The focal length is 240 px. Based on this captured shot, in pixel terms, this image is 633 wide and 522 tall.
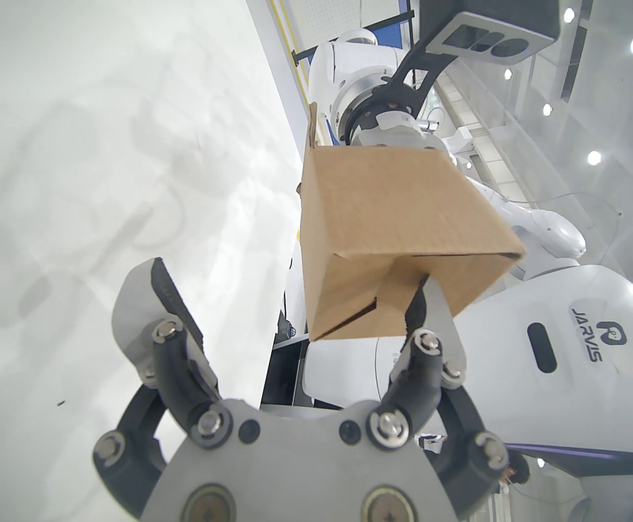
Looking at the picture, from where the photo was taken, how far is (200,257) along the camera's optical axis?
10.81 inches

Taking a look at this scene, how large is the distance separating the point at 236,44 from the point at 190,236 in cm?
34.7

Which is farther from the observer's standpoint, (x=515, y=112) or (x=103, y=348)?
(x=515, y=112)

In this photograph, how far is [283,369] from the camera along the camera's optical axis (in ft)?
2.56

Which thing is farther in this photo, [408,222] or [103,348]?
[103,348]

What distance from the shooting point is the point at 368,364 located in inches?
18.97

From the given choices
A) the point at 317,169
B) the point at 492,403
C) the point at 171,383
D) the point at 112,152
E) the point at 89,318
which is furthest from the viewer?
the point at 492,403

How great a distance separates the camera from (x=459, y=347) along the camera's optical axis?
3.32 inches

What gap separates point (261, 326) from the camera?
0.39 m

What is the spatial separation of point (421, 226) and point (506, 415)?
1.290ft

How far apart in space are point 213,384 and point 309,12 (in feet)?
10.42

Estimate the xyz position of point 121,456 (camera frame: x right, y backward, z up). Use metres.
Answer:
(-0.049, -0.059, -0.051)

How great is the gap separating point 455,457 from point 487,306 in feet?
1.45

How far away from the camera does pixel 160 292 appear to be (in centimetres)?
8.8

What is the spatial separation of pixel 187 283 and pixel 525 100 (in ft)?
19.00

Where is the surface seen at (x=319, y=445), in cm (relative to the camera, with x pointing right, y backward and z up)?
(0.4, -5.3, -4.1)

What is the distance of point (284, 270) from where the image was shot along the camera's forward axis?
1.623 feet

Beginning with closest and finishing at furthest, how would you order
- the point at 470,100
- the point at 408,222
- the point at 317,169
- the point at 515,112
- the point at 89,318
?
the point at 408,222, the point at 317,169, the point at 89,318, the point at 515,112, the point at 470,100

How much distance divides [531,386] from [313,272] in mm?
385

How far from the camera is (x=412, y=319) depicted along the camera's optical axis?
10.2 centimetres

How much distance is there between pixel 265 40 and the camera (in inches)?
72.98

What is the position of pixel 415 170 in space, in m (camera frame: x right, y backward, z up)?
(0.058, -0.120, 0.049)

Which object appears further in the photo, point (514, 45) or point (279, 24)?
point (279, 24)
